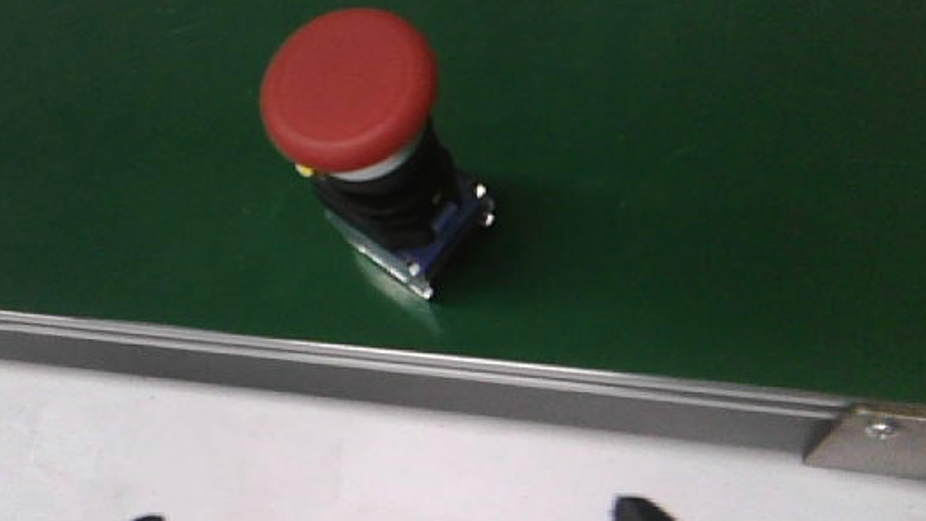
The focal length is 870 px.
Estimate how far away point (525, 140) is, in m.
0.25
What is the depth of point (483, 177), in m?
0.25
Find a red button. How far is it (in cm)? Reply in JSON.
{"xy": [349, 83], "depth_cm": 17.2}
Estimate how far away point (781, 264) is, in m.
0.22
